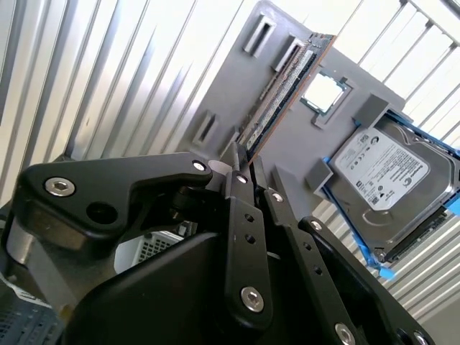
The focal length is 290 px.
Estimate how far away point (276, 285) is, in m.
0.080
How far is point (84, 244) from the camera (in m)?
0.061
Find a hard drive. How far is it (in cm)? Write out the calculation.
Position in the image: (393, 185)
Endpoints: (346, 219), (440, 142)
Apparent size = sqrt((440 - 346)^2 + (219 - 142)^2) = 122 px
Actual size: about 10.7 cm
Distance = focal length * actual size / apparent size = 290 * 10.7 / 122 = 25.4 cm
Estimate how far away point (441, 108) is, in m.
0.338
